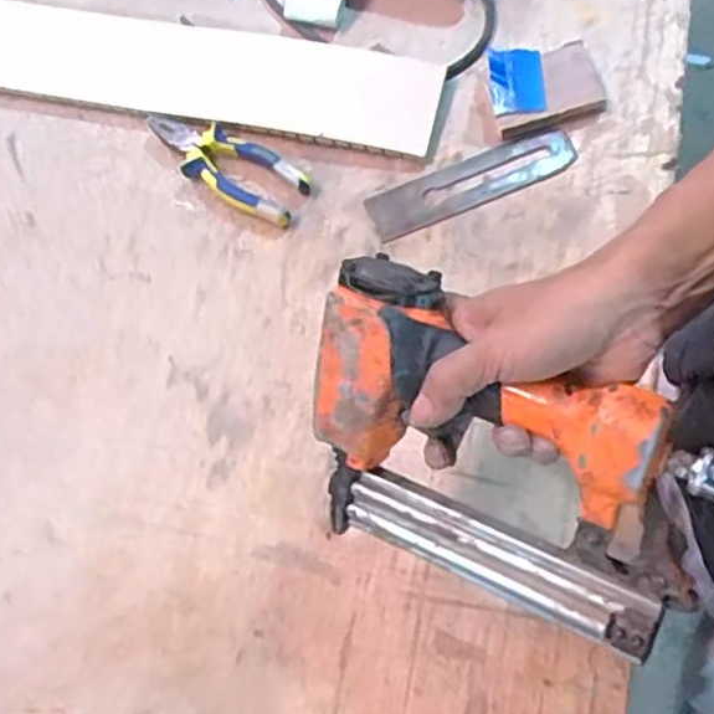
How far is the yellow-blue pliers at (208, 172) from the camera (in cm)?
68.0
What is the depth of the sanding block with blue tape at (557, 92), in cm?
69.4
